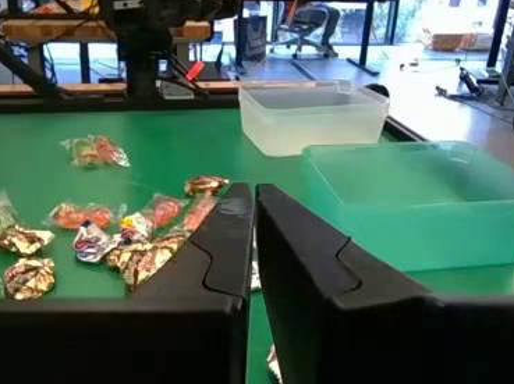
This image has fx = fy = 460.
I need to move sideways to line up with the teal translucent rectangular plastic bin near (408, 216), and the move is one hundred thirty-two millimetres to the right.
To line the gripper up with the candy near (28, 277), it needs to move one hundred fifty-two millimetres to the left.
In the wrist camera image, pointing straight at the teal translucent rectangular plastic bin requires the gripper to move down.
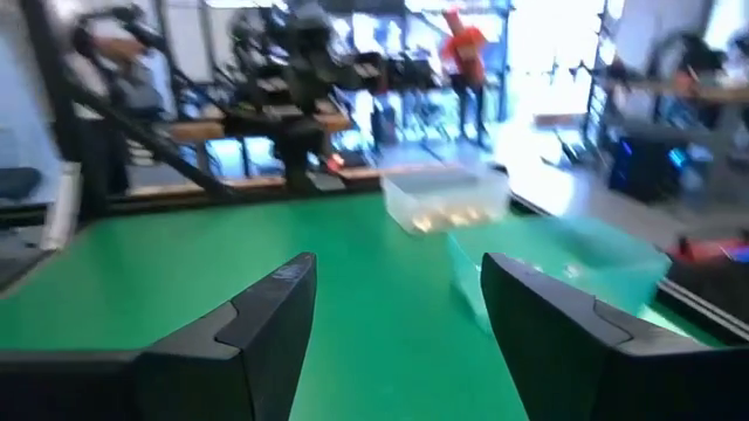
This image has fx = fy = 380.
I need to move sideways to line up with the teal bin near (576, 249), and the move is two hundred thirty-five millimetres to the right.
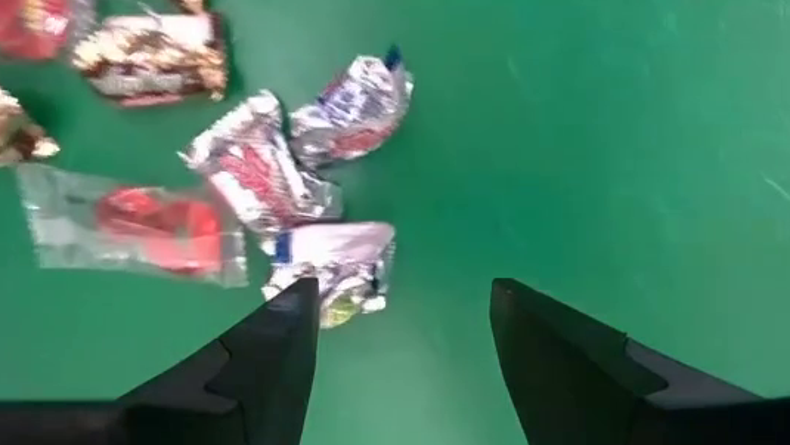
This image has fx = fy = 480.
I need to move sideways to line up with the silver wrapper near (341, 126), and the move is twenty millimetres to the left.
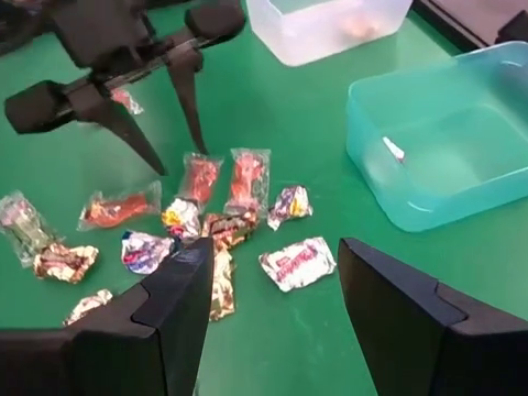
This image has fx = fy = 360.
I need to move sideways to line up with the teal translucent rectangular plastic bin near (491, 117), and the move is two hundred twenty-nine millimetres to the right.
